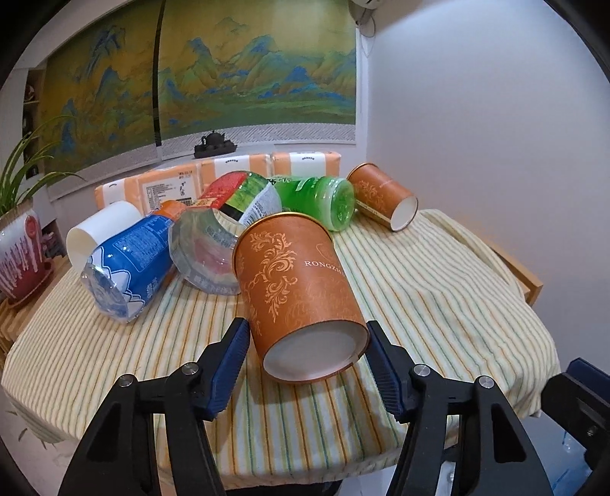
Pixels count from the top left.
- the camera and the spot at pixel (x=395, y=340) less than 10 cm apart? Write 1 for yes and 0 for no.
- 0
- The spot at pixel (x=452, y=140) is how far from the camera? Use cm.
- About 78.8 cm
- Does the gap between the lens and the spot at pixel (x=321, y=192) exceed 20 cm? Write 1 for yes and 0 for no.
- 1
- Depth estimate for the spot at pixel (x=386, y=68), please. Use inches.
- About 43.2 in
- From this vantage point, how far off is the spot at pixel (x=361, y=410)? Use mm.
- About 106 mm
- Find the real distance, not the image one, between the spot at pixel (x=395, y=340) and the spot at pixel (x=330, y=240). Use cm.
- About 8.2 cm
